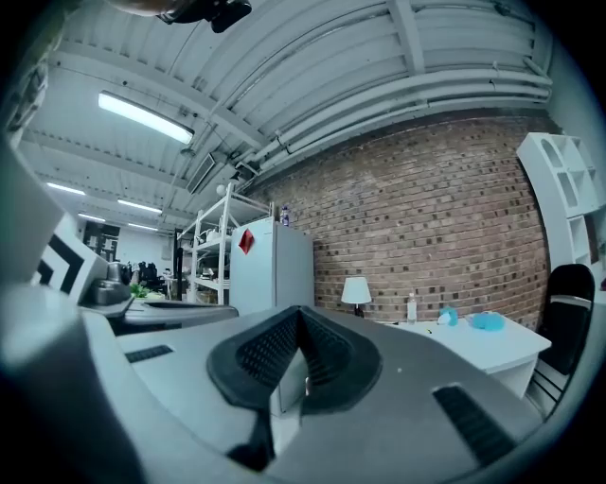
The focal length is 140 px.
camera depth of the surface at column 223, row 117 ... 115 cm.
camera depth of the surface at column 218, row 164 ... 178 cm.
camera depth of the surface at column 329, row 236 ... 130 cm.
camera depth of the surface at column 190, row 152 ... 132 cm.
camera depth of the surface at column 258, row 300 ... 86 cm.
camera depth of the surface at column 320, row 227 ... 138 cm.
